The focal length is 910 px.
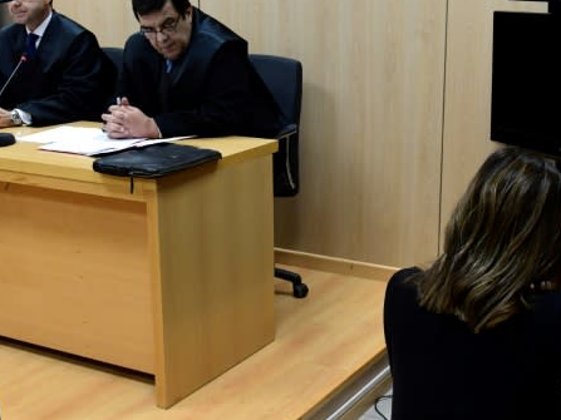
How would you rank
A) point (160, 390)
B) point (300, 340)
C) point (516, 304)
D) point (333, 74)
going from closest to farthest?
point (516, 304)
point (160, 390)
point (300, 340)
point (333, 74)

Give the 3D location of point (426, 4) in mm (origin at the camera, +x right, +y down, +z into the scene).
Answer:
(583, -823, 3664)

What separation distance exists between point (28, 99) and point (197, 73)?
88cm

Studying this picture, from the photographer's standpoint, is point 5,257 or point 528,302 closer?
point 528,302

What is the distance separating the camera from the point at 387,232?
13.1 feet

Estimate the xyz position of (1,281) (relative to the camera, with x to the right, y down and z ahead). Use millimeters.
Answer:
(-947, 244, 3142)

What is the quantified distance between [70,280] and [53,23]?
121cm

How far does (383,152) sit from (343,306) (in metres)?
0.71

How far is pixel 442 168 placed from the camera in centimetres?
378

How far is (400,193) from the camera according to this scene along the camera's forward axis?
154 inches

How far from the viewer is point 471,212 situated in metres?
1.57

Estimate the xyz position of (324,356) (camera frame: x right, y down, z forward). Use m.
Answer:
(0.15, 0.51, 3.17)

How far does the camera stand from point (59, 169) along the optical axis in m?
2.73

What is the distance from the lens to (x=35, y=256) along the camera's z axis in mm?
3014

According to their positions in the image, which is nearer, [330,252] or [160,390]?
[160,390]

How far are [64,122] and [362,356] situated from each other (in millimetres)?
1422

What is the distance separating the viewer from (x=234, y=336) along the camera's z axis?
3.04 metres

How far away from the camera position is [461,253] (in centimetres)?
154

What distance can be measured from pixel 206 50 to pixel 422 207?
1.22 m

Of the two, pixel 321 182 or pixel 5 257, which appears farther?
pixel 321 182

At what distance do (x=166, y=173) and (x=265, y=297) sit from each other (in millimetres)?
788

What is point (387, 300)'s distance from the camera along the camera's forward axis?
5.27 feet

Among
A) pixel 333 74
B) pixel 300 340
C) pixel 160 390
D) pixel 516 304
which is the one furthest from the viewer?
pixel 333 74
